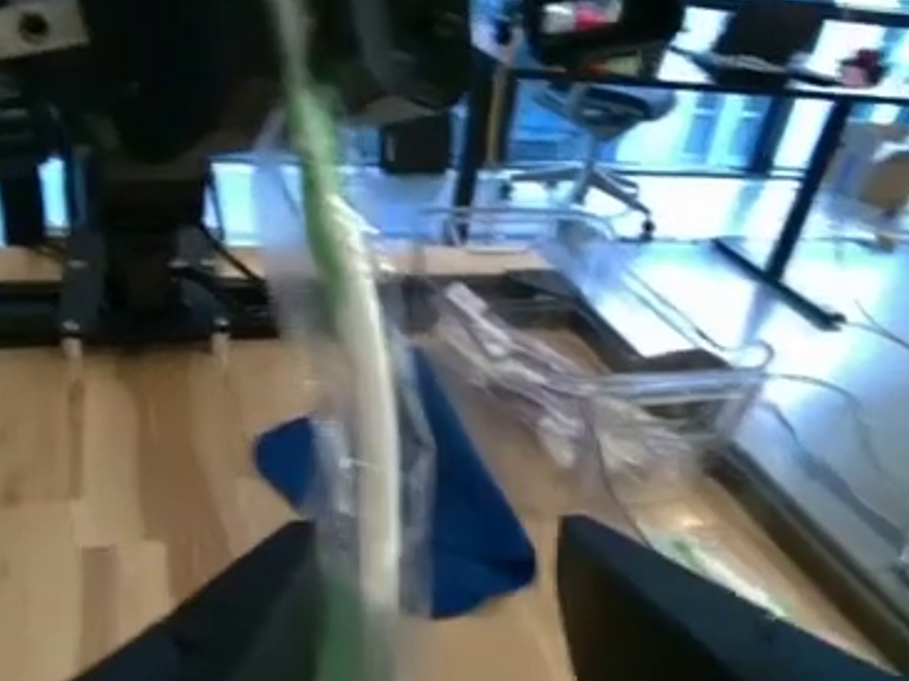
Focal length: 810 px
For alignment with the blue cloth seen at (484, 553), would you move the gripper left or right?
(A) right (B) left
A
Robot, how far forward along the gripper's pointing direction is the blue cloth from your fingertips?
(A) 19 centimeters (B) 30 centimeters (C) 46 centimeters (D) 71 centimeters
B
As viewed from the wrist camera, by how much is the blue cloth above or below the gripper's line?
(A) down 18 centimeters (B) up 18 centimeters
A
